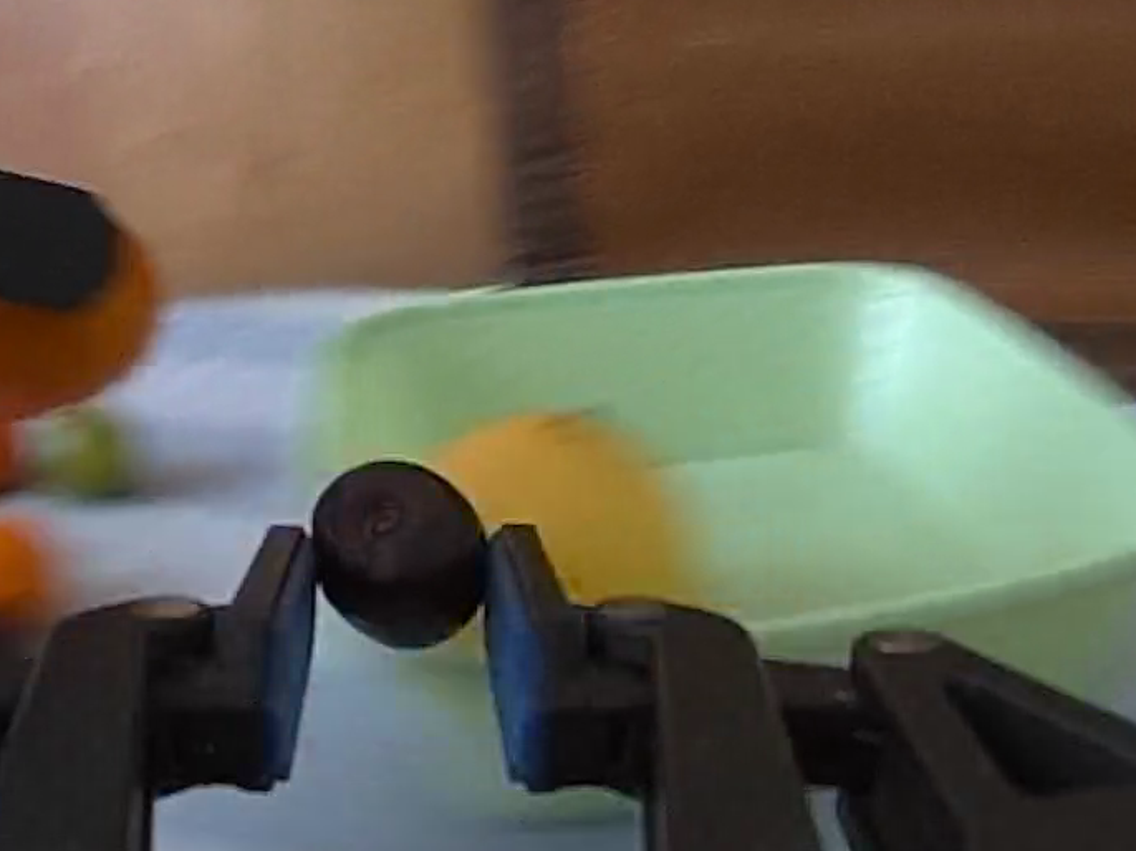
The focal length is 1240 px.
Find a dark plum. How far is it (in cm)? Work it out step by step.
Location: (399, 552)
Edges: (398, 462), (398, 649)
Span in pixels = 649 − 462 = 187 px
Physical span ≈ 2.1 cm
Depth = focal length × physical span ÷ span in pixels = 1240 × 2.1 ÷ 187 = 13.9 cm
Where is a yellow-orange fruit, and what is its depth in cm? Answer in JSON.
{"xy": [573, 502], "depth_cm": 22.1}
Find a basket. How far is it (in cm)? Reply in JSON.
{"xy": [1004, 427], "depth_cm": 26.9}
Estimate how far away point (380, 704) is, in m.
0.253
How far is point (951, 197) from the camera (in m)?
0.436
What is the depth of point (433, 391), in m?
0.340
